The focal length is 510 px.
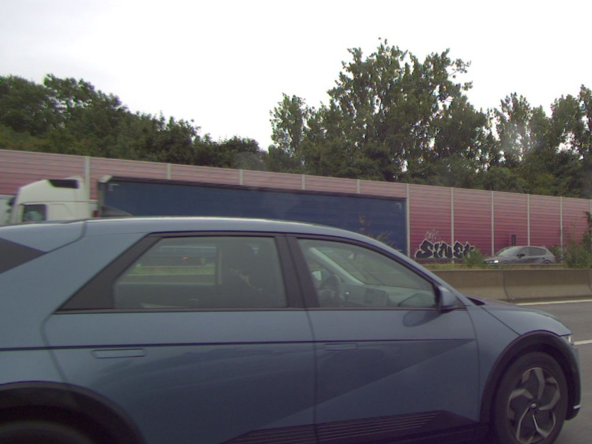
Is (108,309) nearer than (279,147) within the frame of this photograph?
Yes

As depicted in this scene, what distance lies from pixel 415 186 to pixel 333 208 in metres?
14.3

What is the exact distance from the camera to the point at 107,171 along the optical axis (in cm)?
2921

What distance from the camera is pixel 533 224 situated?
40558 millimetres

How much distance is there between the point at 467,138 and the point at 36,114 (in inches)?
2035

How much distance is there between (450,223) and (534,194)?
30.1 feet

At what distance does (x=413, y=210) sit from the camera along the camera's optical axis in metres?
25.5

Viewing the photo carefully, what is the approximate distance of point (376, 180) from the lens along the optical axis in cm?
3516

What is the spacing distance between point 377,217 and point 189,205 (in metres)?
8.73

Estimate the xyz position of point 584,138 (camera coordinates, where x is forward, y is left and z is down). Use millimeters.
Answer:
(71003, -42896, -12079)

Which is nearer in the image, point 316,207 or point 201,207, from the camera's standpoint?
point 201,207

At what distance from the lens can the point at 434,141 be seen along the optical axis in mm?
74890

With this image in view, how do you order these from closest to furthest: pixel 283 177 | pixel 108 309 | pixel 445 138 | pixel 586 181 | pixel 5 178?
pixel 108 309
pixel 5 178
pixel 283 177
pixel 586 181
pixel 445 138

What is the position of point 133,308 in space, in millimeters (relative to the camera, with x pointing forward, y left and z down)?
(2522, 739, 390)

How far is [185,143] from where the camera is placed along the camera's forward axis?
35.7 meters

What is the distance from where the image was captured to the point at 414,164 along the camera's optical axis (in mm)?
45706

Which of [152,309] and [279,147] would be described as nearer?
[152,309]

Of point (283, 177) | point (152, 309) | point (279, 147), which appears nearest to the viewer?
point (152, 309)

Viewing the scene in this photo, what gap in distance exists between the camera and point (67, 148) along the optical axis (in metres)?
30.7

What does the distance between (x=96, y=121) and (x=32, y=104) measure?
643 cm

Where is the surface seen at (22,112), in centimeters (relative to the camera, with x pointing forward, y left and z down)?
(5547, 2637, -1023)

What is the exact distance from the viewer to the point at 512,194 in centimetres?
3981

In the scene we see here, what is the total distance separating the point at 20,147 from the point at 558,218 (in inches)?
1530
